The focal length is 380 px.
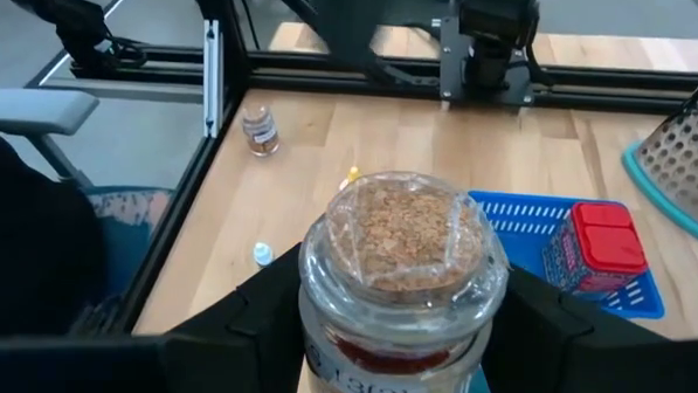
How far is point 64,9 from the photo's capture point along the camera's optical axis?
509 mm

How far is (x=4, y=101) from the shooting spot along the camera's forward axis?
57.8 cm

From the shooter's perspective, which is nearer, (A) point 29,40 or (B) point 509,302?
(B) point 509,302

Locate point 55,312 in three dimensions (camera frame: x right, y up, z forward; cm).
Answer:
(-41.9, -16.6, 54.5)

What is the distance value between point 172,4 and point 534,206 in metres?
2.72

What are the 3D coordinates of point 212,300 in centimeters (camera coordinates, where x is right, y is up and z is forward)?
(-13.8, -10.4, 38.5)

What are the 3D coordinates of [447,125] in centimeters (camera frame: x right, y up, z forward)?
(13.4, 9.6, 51.6)

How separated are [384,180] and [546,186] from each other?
1.405 ft

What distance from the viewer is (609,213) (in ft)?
1.06

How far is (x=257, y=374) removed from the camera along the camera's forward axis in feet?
0.20

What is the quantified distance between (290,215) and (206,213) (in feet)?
0.33

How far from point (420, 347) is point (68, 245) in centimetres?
67.3

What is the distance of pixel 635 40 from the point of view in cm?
60.6

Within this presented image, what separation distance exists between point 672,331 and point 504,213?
18.0 centimetres

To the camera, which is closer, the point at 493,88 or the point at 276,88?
the point at 493,88

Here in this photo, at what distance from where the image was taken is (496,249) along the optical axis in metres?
0.07

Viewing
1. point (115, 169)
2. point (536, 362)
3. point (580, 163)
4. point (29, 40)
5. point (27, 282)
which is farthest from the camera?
point (29, 40)

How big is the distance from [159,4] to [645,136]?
2759 millimetres

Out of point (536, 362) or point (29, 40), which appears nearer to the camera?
point (536, 362)

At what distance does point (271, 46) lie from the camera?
2.070 ft

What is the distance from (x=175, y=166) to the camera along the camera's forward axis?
1.52 m

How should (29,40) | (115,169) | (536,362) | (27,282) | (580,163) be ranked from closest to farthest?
(536,362) → (580,163) → (27,282) → (115,169) → (29,40)

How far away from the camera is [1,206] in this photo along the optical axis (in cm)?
49.7
